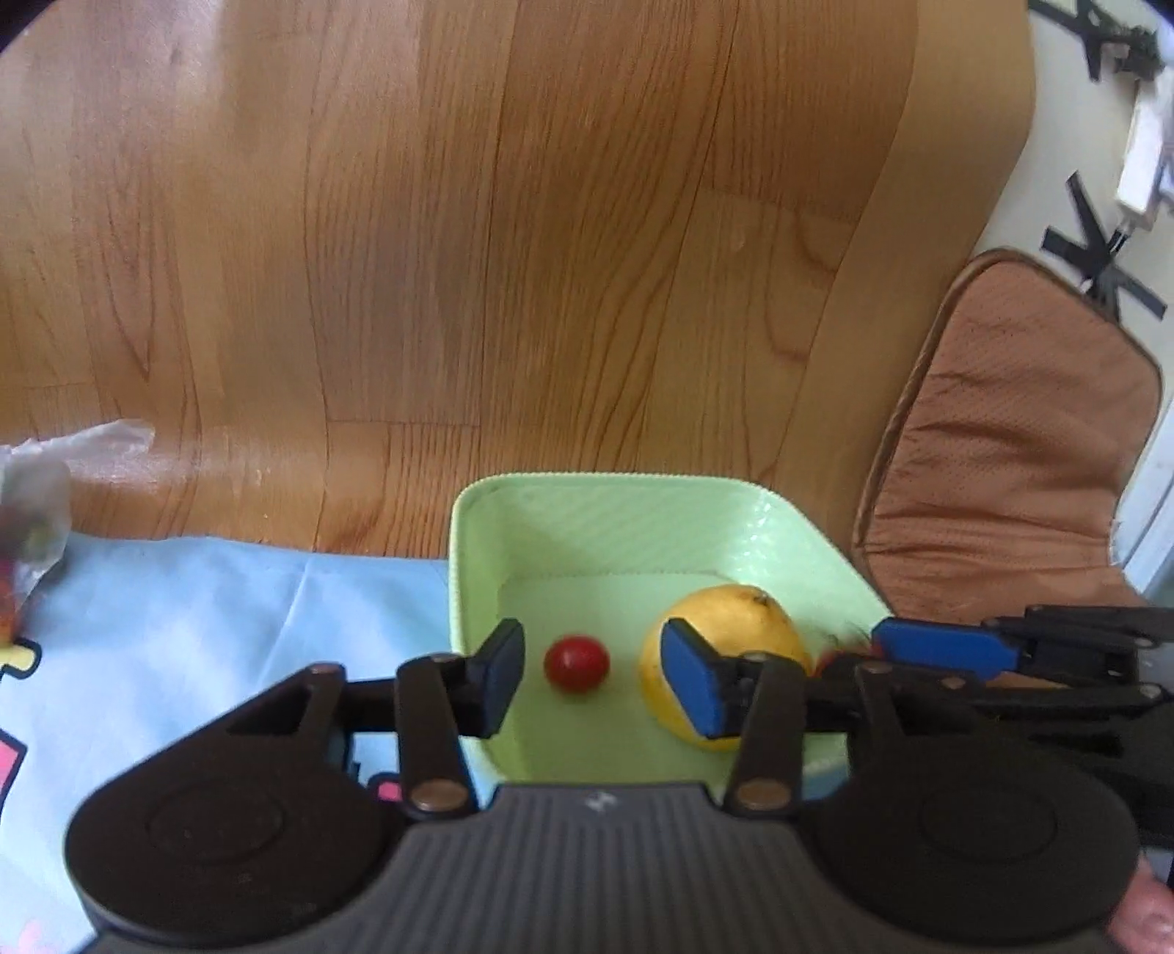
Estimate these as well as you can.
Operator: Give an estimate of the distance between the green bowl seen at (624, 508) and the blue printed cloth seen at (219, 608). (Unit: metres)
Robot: 0.210 metres
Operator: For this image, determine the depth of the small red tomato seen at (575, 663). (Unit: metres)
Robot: It's about 0.216 metres away.
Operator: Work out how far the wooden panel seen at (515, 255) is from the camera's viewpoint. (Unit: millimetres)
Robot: Roughly 232 millimetres from the viewpoint.
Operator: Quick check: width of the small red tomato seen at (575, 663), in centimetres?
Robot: Something like 2.7 centimetres.
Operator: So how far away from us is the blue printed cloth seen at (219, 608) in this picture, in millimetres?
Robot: Estimated at 210 millimetres.
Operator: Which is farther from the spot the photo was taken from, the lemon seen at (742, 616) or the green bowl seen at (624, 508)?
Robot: The green bowl, by depth.
